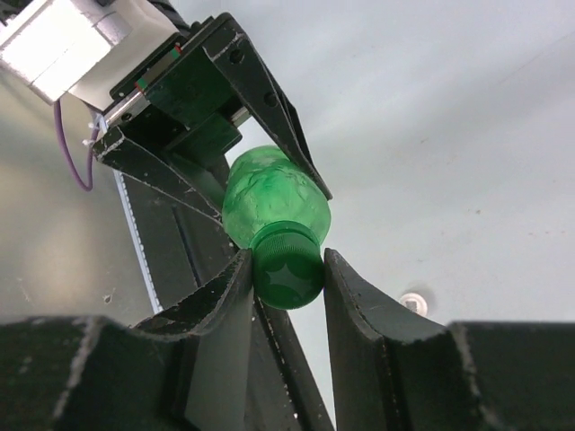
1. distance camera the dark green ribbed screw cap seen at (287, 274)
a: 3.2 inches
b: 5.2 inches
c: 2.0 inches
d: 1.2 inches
b: 5.2 inches
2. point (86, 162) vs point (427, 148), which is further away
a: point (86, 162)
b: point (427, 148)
a: point (86, 162)
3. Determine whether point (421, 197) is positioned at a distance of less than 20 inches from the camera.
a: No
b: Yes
b: Yes
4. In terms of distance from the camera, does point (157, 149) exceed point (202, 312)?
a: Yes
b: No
a: Yes
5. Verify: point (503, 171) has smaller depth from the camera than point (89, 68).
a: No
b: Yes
a: No
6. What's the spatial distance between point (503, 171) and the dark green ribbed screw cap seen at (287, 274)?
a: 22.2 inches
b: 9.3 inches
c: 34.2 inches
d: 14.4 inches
d: 14.4 inches
